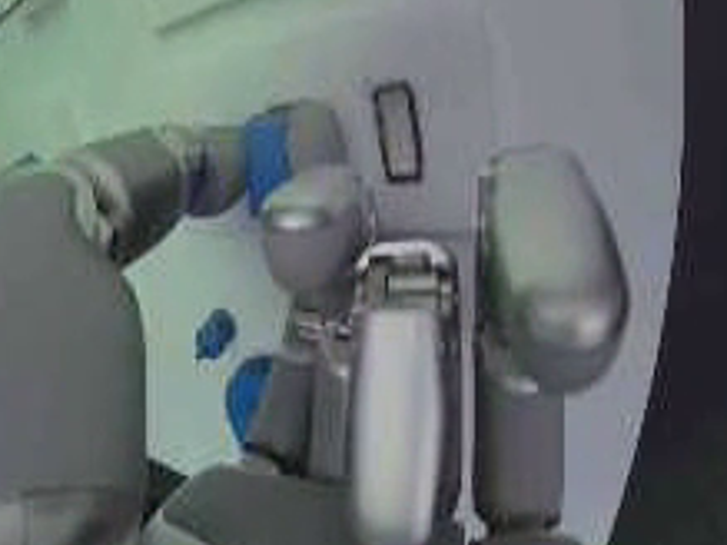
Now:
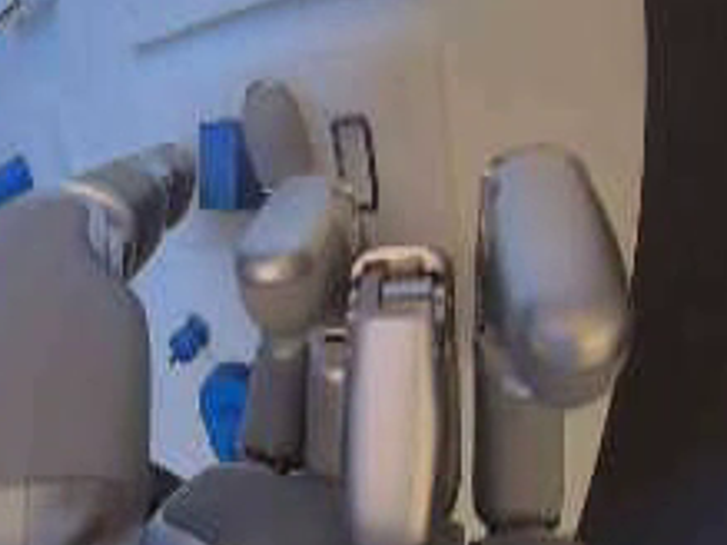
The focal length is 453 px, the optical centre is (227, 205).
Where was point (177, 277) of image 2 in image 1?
[199, 269]
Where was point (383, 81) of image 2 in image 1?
[424, 47]
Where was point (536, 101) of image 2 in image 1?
[578, 61]
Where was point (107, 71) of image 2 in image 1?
[126, 57]
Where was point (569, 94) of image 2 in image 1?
[611, 52]
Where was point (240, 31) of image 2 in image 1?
[272, 4]
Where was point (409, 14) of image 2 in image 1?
out of view
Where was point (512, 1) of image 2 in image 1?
out of view
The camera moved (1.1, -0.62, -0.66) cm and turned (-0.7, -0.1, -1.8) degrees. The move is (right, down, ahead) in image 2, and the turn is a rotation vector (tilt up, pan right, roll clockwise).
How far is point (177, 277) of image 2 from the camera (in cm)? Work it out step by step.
Same point in image 1: (199, 269)
Lens distortion: too large to triangulate
Estimated depth ≈ 20.5 cm
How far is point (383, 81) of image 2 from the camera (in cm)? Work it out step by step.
Same point in image 1: (424, 47)
Lens distortion: too large to triangulate
Estimated depth ≈ 11.6 cm
